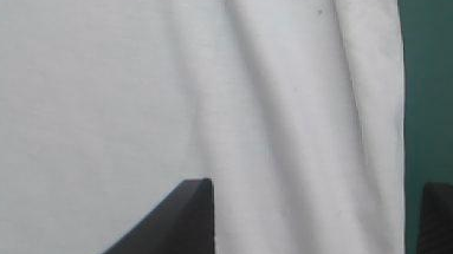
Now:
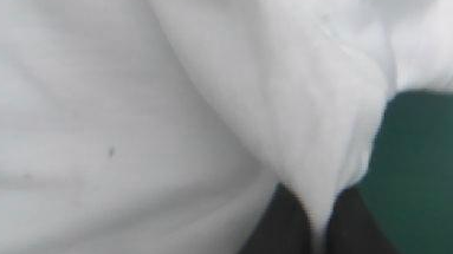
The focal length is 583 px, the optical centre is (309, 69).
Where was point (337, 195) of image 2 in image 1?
on the gripper
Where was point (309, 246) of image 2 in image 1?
on the gripper
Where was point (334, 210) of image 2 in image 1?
on the gripper
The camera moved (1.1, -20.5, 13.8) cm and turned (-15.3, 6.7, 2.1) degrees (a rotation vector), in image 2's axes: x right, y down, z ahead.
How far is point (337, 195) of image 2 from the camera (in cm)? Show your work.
Same point in image 1: it moves with the camera, so can't triangulate
Depth: about 10.9 cm
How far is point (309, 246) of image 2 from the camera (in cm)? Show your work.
Same point in image 1: it moves with the camera, so can't triangulate
Depth: about 10.0 cm
